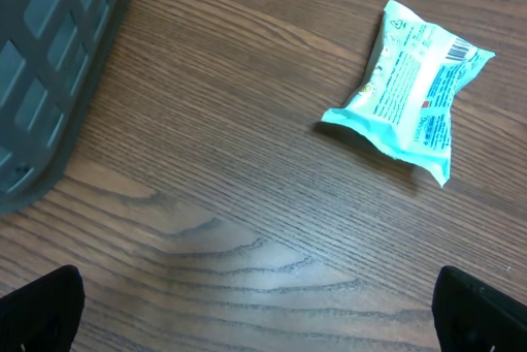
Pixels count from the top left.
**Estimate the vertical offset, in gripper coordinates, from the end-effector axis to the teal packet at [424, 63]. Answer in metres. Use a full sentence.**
The TCP, moving up or down in the gripper frame to center on the teal packet at [424, 63], needs to go 0.035 metres up.

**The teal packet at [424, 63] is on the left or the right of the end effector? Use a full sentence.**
To center on the teal packet at [424, 63], the arm must translate right.

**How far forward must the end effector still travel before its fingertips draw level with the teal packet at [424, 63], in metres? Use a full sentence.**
For the fingertips to be even with the teal packet at [424, 63], the arm must advance 0.166 metres.

